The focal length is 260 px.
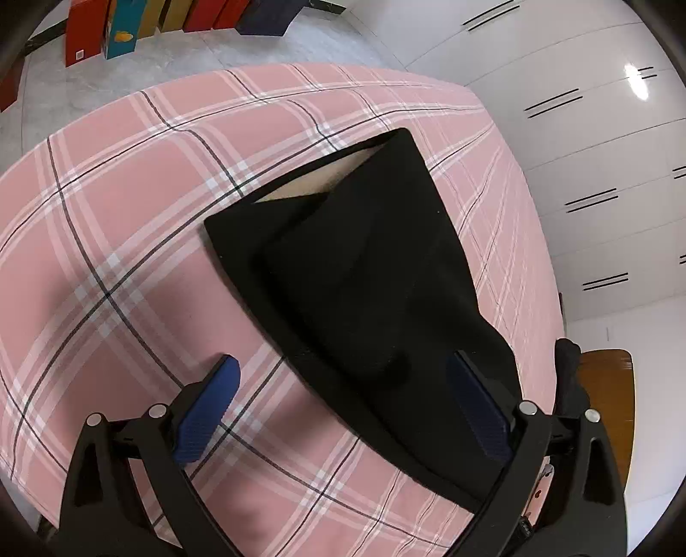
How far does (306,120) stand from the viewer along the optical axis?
0.516 feet

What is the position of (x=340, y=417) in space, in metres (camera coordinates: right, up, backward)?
(-0.001, -0.078, -0.134)

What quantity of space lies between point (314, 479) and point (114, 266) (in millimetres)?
145

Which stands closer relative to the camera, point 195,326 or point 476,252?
point 195,326

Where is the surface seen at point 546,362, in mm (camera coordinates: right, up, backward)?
(592, -242, -567)

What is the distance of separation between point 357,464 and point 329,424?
39mm

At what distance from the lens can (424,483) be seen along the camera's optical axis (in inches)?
6.51

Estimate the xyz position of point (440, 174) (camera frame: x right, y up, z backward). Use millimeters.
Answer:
(114, 119, -272)

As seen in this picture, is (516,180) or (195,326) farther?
(516,180)

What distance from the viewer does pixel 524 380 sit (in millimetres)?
377

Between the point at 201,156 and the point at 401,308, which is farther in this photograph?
the point at 401,308

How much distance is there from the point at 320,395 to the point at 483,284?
25.3 cm

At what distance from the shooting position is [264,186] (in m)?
0.128

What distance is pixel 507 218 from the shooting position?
1.524 feet

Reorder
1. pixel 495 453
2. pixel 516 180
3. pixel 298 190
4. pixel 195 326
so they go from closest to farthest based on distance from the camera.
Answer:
pixel 495 453 → pixel 195 326 → pixel 298 190 → pixel 516 180

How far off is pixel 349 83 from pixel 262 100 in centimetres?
14.2

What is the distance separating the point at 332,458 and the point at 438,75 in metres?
2.003

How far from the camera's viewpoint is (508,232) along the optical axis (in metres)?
0.439

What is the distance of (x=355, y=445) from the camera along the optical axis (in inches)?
5.36

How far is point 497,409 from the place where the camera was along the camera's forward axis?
0.069 metres

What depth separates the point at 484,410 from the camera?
0.075 meters

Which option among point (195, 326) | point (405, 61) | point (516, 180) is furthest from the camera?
point (405, 61)

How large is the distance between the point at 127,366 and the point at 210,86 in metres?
0.199
